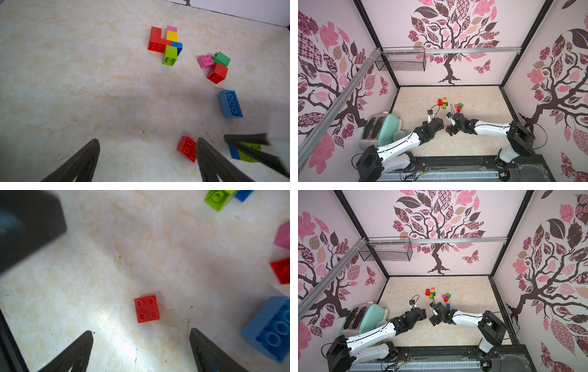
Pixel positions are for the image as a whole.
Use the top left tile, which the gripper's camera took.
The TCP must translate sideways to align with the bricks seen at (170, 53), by 6.4cm to the right.
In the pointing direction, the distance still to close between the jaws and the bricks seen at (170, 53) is 21.3cm.
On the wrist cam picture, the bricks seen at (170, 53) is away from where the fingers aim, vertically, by 4.0cm up.
